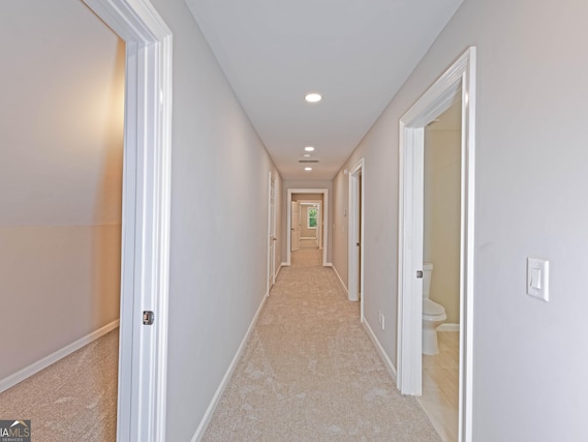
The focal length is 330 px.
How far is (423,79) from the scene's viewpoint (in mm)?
2033

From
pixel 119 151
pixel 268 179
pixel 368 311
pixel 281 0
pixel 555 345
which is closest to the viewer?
pixel 555 345

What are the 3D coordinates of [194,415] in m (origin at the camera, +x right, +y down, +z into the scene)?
(-0.54, 1.06, 1.78)

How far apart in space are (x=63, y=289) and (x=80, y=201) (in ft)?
2.88

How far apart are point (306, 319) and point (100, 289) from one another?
7.76ft

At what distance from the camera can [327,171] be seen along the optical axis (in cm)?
693

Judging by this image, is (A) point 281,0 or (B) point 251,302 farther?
(B) point 251,302

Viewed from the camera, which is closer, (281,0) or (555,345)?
(555,345)

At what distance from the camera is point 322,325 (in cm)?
392

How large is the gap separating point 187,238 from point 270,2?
1192 mm

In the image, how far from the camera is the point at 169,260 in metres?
1.41

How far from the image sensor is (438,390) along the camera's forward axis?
2460 millimetres

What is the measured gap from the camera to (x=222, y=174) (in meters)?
2.33

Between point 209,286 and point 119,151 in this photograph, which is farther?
point 119,151

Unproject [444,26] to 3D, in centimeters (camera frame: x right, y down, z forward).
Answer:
(78, -101, 169)

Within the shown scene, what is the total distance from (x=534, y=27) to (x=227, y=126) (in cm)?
192

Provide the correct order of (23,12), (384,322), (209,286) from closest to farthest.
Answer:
(23,12) → (209,286) → (384,322)

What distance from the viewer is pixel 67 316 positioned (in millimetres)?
2988

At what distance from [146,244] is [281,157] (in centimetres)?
432

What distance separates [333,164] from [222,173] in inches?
155

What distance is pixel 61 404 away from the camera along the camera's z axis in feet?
7.20

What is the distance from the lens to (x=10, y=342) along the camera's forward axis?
2.42m

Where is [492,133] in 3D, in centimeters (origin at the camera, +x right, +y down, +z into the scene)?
(76, -34, 125)
